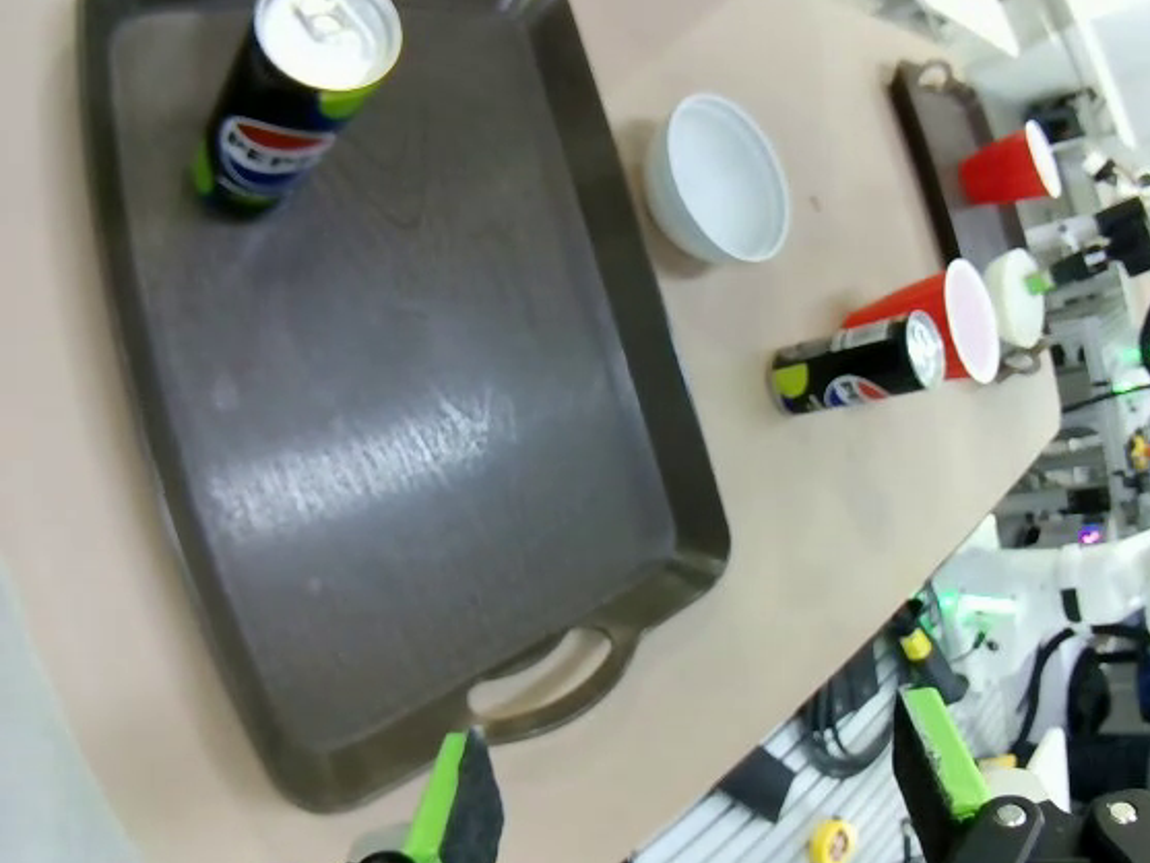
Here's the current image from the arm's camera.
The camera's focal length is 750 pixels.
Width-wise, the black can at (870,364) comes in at 4.8 centimetres.
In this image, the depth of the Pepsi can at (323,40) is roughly 19.6 centimetres.
